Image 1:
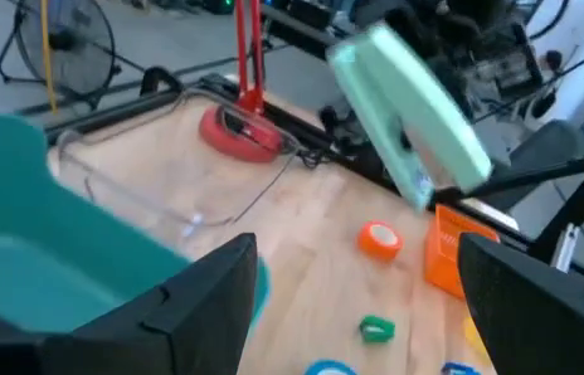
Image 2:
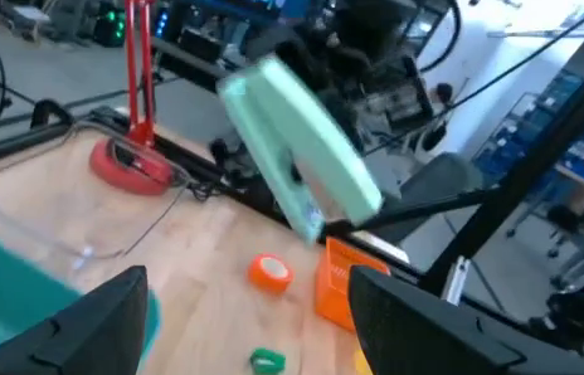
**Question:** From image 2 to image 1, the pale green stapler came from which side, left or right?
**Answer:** left

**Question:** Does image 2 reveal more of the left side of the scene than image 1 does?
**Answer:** no

